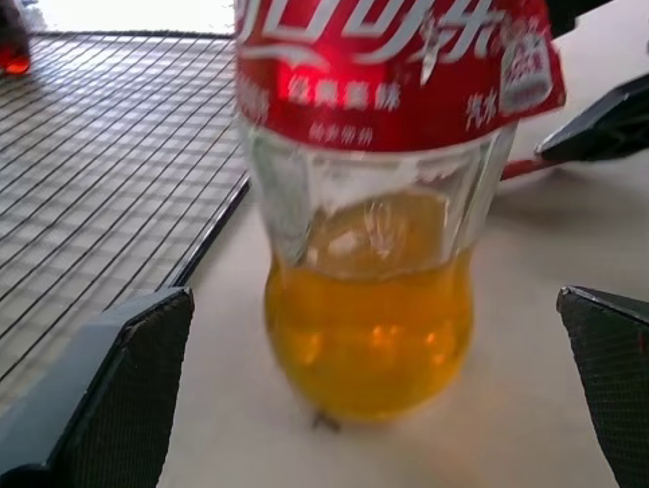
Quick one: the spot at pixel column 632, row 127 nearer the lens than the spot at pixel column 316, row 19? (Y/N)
N
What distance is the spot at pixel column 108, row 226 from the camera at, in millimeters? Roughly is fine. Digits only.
200
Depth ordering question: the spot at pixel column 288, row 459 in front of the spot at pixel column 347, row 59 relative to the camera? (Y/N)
N
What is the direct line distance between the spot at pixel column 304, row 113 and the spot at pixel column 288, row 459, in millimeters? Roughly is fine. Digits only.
79
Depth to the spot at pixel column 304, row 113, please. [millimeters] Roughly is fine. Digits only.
93
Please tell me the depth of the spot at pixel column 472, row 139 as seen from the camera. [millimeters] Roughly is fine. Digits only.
98
